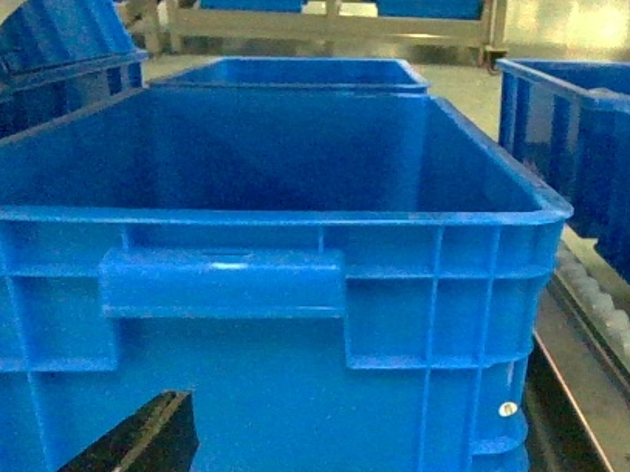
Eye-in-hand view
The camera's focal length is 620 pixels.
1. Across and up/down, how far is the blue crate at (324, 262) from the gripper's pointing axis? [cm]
It's 4.1 centimeters left and 6.7 centimeters down in the gripper's frame.
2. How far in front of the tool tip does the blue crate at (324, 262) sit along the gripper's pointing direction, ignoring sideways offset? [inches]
Something like 6.0 inches.
